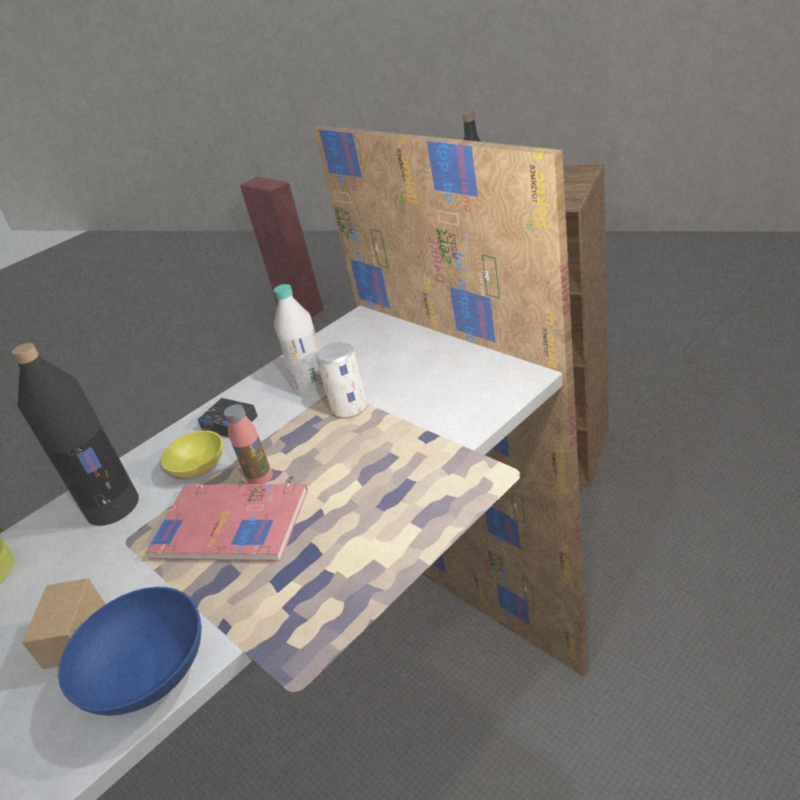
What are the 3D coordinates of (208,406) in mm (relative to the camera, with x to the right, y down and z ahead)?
(-368, 12, 1393)

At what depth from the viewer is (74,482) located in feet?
3.644

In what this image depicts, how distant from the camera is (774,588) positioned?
6.229 ft

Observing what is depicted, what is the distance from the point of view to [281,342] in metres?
1.297

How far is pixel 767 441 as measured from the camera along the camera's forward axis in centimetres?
233.3

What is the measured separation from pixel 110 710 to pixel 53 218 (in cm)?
533.6

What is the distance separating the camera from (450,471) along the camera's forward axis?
3.669 ft

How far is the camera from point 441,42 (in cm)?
351.3

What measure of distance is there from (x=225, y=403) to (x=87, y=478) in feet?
0.980

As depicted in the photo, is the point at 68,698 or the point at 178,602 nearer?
the point at 68,698

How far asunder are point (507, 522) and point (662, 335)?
1584 millimetres

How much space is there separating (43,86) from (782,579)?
4938mm

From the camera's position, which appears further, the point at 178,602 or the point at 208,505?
the point at 208,505

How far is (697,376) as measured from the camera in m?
2.664

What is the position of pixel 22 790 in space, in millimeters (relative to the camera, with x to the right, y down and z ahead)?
(-426, 440, 819)

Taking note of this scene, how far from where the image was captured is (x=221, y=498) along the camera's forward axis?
1.141 metres

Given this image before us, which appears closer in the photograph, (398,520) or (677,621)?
(398,520)

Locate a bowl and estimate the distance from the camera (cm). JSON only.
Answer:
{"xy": [193, 454], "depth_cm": 126.4}

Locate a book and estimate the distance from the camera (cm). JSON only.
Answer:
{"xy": [230, 522], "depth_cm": 109.3}
